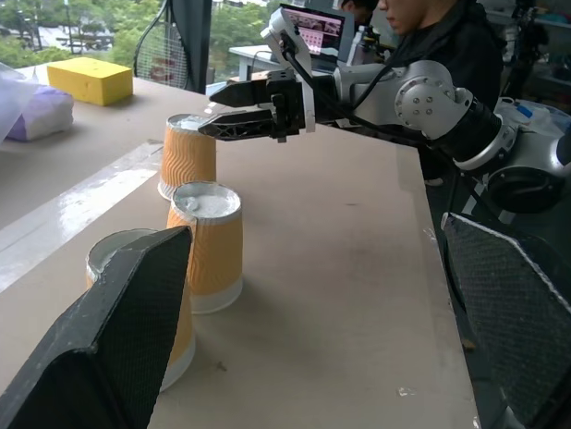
**Question:** what is distance of pixel (268, 280) to the camera
I need it in centimetres.
**Answer:** 32.6 cm

**Question:** Which sits further from the lens, pixel (470, 42) or pixel (521, 416)?
**Answer:** pixel (470, 42)

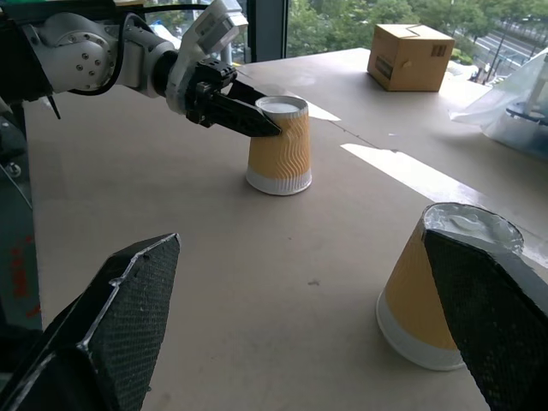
**Question:** what is distance of pixel (380, 44) to the camera
I need it in centimetres.
**Answer:** 61.0 cm

**Question:** Which sits further from the lens, pixel (318, 163) or pixel (296, 264)?
**Answer:** pixel (318, 163)

